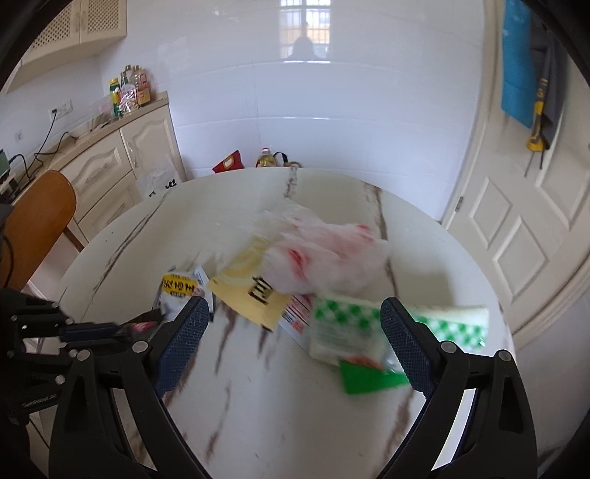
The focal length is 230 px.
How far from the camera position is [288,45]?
736mm

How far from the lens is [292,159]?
114.0 centimetres

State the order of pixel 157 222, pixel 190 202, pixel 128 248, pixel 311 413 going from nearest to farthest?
pixel 311 413 → pixel 128 248 → pixel 157 222 → pixel 190 202

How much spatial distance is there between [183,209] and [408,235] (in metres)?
0.285

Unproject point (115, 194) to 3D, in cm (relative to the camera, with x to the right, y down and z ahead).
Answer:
(-74.9, -17.9, 73.5)

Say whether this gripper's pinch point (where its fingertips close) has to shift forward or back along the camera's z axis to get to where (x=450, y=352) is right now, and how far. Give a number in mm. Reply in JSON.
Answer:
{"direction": "back", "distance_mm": 68}

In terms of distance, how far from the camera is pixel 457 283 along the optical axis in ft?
0.599

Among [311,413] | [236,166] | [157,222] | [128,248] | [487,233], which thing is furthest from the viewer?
[236,166]

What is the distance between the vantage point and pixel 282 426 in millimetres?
109

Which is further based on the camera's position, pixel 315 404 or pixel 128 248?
pixel 128 248

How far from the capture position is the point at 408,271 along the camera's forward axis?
200 mm

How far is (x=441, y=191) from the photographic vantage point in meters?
1.130

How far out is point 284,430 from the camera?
10.7 cm

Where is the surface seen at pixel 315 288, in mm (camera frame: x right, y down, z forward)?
(16, 38, 167)

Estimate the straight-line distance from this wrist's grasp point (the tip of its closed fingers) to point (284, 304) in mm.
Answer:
41

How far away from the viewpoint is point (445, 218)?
1.186 metres

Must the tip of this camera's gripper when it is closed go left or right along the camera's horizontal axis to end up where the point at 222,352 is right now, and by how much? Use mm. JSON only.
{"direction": "left", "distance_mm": 54}

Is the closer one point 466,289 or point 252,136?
point 466,289

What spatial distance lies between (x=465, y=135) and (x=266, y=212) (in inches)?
48.34

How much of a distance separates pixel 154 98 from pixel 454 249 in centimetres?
137.1

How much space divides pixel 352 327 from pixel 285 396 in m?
0.066

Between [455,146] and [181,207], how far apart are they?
4.202 ft

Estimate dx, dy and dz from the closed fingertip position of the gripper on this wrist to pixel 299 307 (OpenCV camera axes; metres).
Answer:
(0.003, 0.016, 0.037)

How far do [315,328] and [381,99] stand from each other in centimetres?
106.7

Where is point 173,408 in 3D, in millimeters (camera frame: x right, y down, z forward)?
(-84, 120, 109)

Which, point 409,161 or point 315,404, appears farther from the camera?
point 409,161

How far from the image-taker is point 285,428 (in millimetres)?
108
